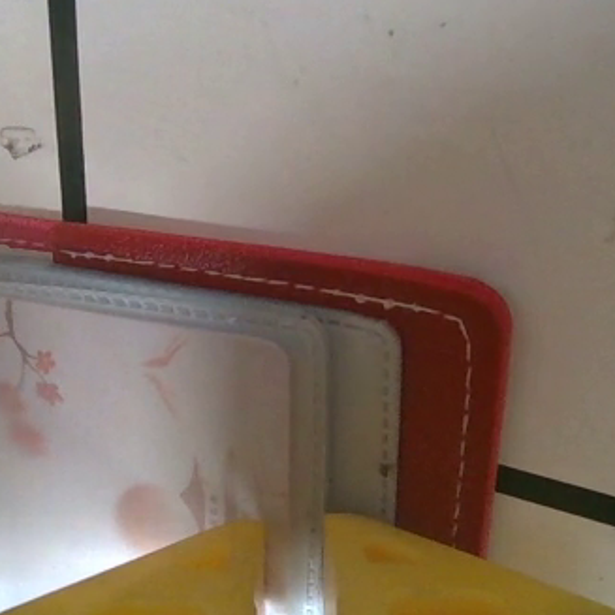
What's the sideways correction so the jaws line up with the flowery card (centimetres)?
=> 2.5 cm left
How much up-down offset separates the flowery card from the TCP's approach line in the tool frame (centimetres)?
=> 1.1 cm up
